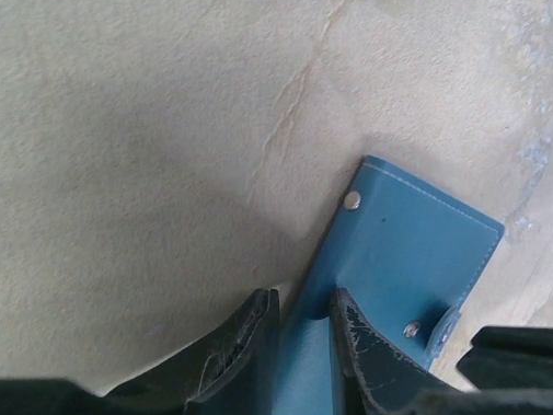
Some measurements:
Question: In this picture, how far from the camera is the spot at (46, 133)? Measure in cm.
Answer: It's roughly 10.3 cm from the lens.

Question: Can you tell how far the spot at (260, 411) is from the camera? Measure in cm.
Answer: Maybe 10.3 cm.

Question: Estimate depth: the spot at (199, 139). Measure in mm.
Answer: The camera is 122 mm from the spot at (199, 139).

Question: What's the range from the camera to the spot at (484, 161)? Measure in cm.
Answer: Roughly 19.3 cm.

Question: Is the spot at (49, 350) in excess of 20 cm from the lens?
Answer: No.

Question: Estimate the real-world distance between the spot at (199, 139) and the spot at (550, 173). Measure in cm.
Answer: Approximately 19.3 cm.

